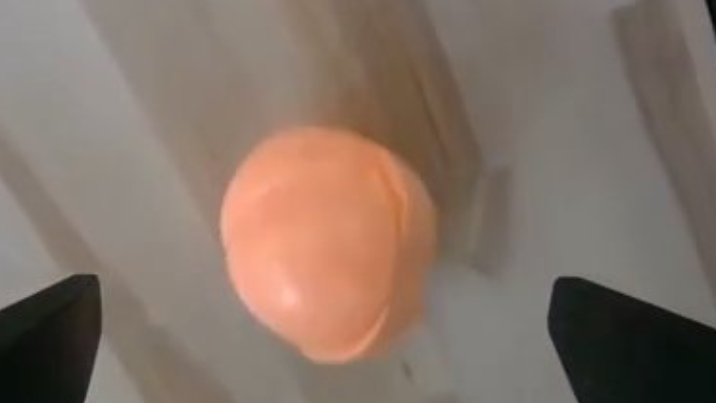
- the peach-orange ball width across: 54 mm
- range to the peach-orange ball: 144 mm
